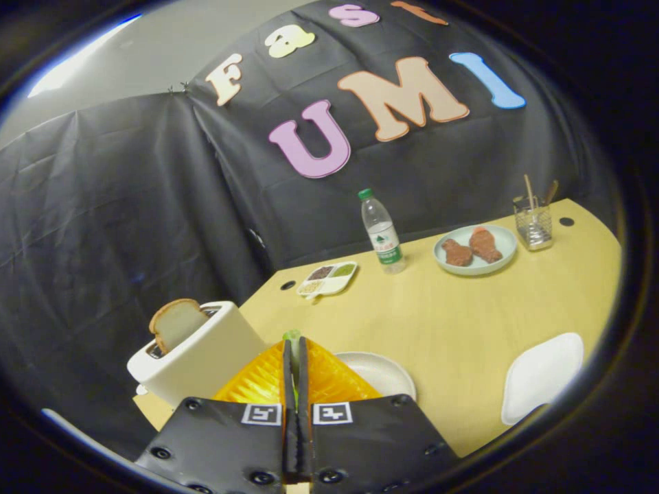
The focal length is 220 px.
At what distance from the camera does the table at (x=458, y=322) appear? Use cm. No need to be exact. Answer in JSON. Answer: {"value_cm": 31}
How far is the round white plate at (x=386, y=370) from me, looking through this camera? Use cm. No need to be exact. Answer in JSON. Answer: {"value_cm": 26}
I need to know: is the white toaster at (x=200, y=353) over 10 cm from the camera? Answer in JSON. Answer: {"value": true}
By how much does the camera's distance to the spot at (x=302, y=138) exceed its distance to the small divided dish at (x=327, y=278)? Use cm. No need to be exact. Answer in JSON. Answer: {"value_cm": 20}
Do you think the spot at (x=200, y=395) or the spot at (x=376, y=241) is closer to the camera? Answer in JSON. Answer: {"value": "spot at (x=200, y=395)"}
